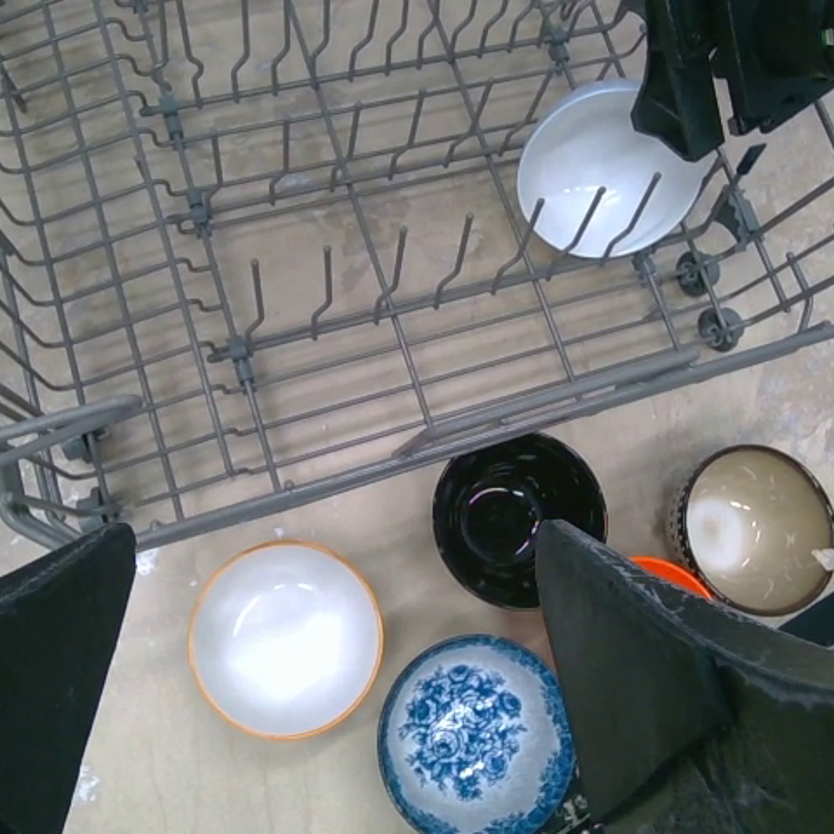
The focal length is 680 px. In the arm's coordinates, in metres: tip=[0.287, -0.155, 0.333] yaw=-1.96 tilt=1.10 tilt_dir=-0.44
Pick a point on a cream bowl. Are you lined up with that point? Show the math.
Cream bowl: pixel (287, 636)
Going straight down, the gripper lands at: (300, 583)
Offset right in the image ≈ -0.007 m
Offset up in the image ≈ -0.033 m
Image right, in the arm's axes = (cos(yaw), sin(yaw)) = (cos(-1.96), sin(-1.96)) = (-0.379, -0.925)
Image up, in the arm's axes = (-sin(yaw), cos(yaw)) = (0.925, -0.379)
Move = offset right * image right + offset up * image up = -0.007 * (-0.379, -0.925) + (-0.033) * (0.925, -0.379) = (-0.028, 0.019) m
Goal = tip + move = (0.287, -0.155) + (-0.028, 0.019) = (0.259, -0.136) m
Distance to move = sqrt((-0.028)^2 + 0.019^2) = 0.034 m
Lined up (within 0.02 m)? 0.034 >= 0.02, so no
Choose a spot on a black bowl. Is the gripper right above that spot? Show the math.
Black bowl: pixel (516, 516)
Going straight down, the gripper lands at: (300, 583)
Offset right in the image ≈ 0.147 m
Offset up in the image ≈ 0.045 m
Image right, in the arm's axes = (cos(yaw), sin(yaw)) = (cos(-1.96), sin(-1.96)) = (-0.379, -0.925)
Image up, in the arm's axes = (-sin(yaw), cos(yaw)) = (0.925, -0.379)
Move = offset right * image right + offset up * image up = 0.147 * (-0.379, -0.925) + 0.045 * (0.925, -0.379) = (-0.014, -0.153) m
Goal = tip + move = (0.287, -0.155) + (-0.014, -0.153) = (0.273, -0.308) m
Distance to move = sqrt((-0.014)^2 + (-0.153)^2) = 0.154 m
Lined up (within 0.02 m)? 0.154 >= 0.02, so no
